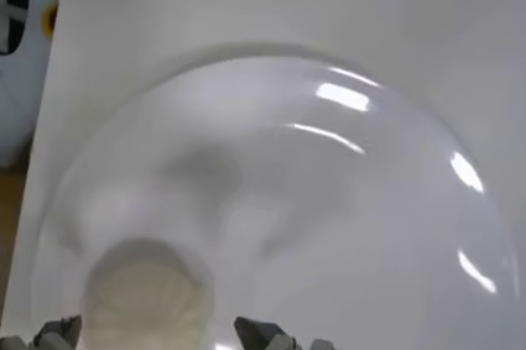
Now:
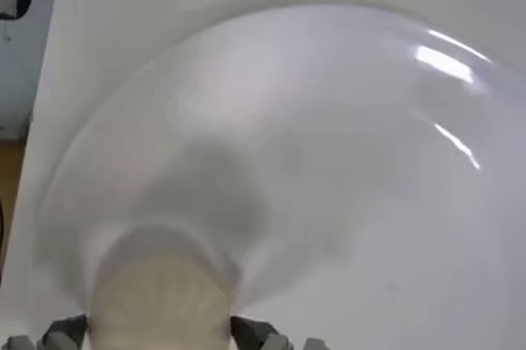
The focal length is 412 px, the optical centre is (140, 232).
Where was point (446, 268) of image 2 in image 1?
[384, 266]
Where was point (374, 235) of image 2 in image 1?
[324, 239]
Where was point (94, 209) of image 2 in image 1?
[89, 223]
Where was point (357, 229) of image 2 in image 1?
[309, 234]
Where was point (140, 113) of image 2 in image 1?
[126, 142]
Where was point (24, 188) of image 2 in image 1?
[28, 207]
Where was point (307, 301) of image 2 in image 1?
[271, 296]
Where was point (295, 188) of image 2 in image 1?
[257, 202]
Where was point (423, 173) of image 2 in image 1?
[361, 187]
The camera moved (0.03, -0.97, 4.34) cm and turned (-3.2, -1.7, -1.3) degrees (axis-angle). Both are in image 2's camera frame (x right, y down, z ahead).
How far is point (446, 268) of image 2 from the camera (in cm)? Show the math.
Same point in image 1: (384, 266)
Lens distortion: small
Without the rotation = (384, 266) rotated by (3.2, 1.7, 1.3) degrees = (399, 249)
Shift in x = 399 - 446 = -47 px
Pixels from centre = 399 - 140 = 259 px
Depth = (focal length * move right - pixels from centre * move ahead) / shift = (412 * 0.03 - 259 * 4.34) / (-47) = (12.36 - 1124.06) / (-47) = -1111.7 / (-47) = 23.7 cm
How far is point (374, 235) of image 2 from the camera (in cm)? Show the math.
Same point in image 1: (324, 239)
Lens distortion: small
Without the rotation = (324, 239) rotated by (3.2, 1.7, 1.3) degrees = (339, 220)
Shift in x = 339 - 374 = -35 px
Pixels from centre = 339 - 140 = 199 px
Depth = (focal length * move right - pixels from centre * move ahead) / shift = (412 * 0.03 - 199 * 4.34) / (-35) = (12.36 - 863.66) / (-35) = -851.3 / (-35) = 24.3 cm
